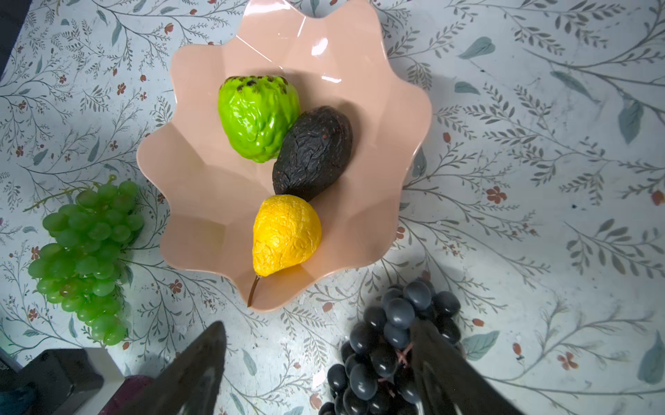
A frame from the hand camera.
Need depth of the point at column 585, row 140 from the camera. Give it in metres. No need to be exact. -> 0.19 m
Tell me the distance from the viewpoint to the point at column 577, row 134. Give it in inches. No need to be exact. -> 8 in
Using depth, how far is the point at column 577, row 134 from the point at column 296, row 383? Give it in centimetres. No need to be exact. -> 32 cm
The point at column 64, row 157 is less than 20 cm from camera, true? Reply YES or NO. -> NO
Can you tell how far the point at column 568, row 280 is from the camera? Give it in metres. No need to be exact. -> 0.18 m
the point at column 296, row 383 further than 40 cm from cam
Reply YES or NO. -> NO
